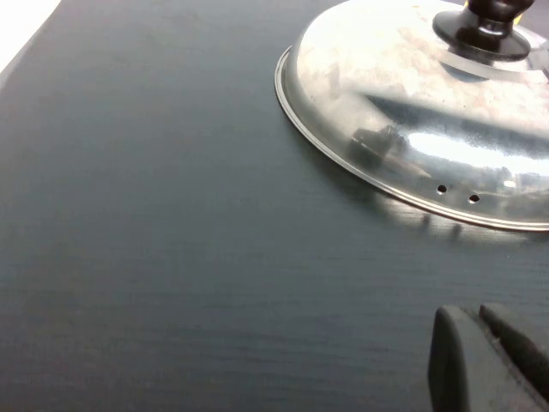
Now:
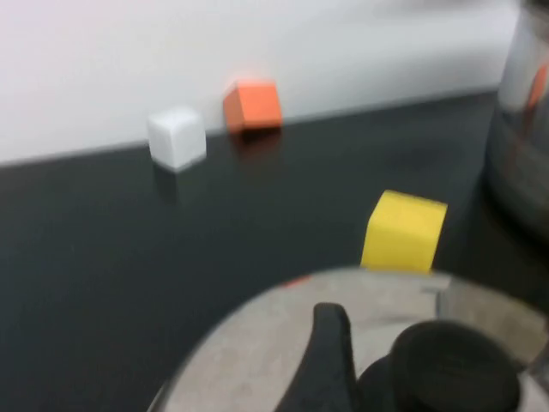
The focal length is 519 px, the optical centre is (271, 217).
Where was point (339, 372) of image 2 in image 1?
on the gripper
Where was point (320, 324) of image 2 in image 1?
on the gripper
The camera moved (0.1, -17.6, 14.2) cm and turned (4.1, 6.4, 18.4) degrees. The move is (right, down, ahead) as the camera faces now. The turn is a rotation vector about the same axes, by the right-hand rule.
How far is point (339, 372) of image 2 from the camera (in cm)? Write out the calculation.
In image 1: it moves with the camera, so can't triangulate
Estimated depth ≈ 8.3 cm
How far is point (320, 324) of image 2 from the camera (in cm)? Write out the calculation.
In image 1: it moves with the camera, so can't triangulate
Estimated depth ≈ 10.1 cm
